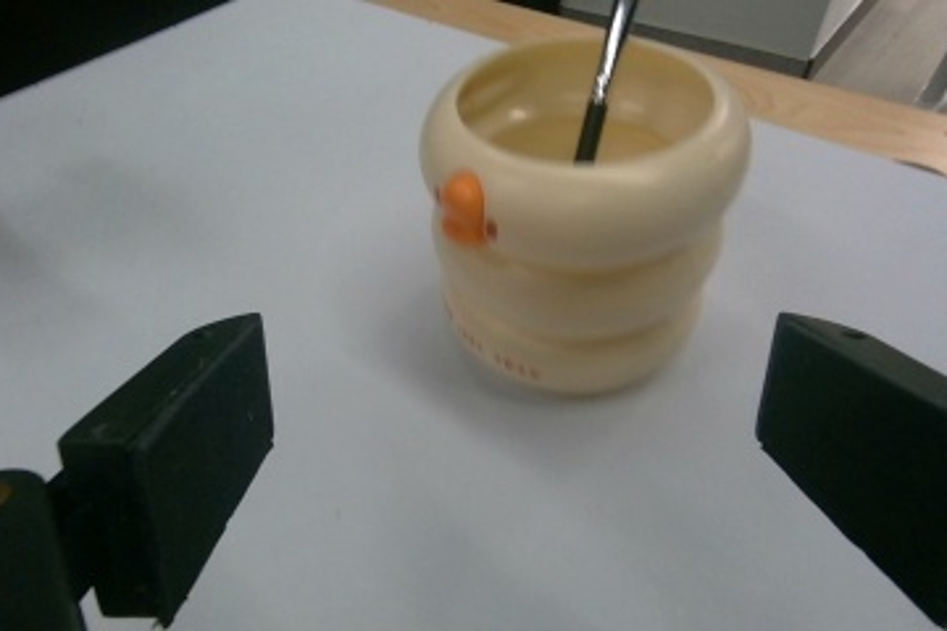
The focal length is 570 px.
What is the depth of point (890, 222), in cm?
26.4
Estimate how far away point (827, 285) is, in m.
0.243
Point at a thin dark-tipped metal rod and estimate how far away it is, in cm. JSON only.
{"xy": [606, 69], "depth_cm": 19.9}
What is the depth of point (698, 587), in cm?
17.3
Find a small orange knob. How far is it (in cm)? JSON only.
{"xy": [464, 209], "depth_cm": 16.2}
